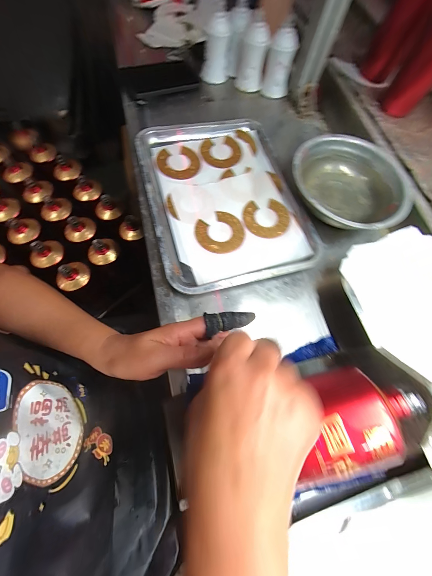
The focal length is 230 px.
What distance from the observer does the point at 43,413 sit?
0.679ft

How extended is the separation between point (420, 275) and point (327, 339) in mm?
173

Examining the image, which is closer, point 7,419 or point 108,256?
point 7,419

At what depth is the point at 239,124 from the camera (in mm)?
470

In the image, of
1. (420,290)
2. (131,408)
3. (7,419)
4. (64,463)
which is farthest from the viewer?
(420,290)

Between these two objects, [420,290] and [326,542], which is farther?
[326,542]

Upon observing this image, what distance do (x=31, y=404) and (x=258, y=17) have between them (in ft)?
2.513

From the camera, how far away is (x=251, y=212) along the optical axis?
0.407 metres

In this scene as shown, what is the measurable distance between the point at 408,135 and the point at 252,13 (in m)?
0.423

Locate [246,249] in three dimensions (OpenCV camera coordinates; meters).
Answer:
(0.051, -0.064, 0.374)

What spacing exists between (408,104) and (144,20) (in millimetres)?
737

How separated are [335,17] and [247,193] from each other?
0.349m

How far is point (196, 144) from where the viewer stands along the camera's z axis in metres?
0.463

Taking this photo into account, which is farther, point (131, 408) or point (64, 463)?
point (131, 408)

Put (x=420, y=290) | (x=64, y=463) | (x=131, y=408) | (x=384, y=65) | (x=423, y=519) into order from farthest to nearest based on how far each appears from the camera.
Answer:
(x=384, y=65), (x=423, y=519), (x=420, y=290), (x=131, y=408), (x=64, y=463)

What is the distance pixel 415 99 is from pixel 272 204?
0.425m

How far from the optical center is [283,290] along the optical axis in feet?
1.188

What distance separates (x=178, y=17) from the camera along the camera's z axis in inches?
24.41

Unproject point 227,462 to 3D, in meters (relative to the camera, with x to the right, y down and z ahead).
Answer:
(0.006, 0.095, 0.124)

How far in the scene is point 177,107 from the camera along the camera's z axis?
1.748 feet

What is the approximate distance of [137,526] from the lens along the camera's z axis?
0.874ft

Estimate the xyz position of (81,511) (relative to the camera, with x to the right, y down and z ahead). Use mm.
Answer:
(-112, 185, 188)

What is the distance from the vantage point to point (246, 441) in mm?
127
